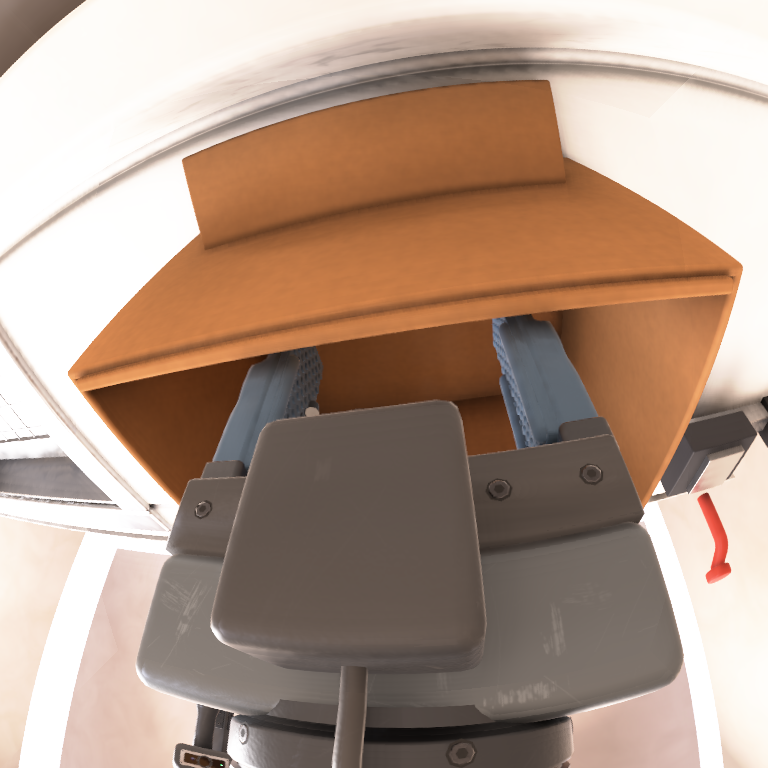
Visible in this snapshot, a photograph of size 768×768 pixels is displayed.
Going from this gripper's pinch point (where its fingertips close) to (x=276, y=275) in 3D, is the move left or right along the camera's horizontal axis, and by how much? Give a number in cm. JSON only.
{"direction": "left", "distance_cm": 4.8}

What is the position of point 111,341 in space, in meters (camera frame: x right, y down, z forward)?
(-0.117, -0.018, 0.141)

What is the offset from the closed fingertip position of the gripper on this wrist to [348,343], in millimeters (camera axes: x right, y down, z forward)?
(-37, -12, 178)

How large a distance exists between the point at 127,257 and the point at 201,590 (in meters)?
0.33

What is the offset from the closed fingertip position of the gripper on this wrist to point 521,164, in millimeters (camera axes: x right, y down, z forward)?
(63, -90, 15)

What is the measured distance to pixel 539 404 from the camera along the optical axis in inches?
3.65

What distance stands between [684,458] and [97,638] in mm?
4303

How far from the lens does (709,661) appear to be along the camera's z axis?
1180 millimetres

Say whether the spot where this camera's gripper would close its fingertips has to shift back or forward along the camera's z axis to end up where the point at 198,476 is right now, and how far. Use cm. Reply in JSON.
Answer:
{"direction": "forward", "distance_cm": 6.0}

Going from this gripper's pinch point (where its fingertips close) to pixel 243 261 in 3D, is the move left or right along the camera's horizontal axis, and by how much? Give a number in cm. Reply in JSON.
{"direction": "left", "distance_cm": 7.2}

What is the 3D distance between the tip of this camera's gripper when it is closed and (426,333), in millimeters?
172

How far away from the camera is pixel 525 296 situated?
0.10 meters

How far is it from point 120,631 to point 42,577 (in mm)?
866

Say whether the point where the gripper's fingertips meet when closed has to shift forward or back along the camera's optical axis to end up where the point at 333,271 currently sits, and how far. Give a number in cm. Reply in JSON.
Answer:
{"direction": "back", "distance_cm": 2.3}

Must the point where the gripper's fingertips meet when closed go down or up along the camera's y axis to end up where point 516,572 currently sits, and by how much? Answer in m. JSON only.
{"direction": "down", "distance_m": 0.052}

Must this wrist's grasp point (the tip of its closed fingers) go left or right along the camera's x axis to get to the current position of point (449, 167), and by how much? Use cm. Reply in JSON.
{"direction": "right", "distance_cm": 2.6}

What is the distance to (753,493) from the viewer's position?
3.580ft

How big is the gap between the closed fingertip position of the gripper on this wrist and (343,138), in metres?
0.11

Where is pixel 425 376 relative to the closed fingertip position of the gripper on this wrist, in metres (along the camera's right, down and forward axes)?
(0.031, 0.016, 0.200)

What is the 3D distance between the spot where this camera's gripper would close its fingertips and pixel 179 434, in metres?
0.14
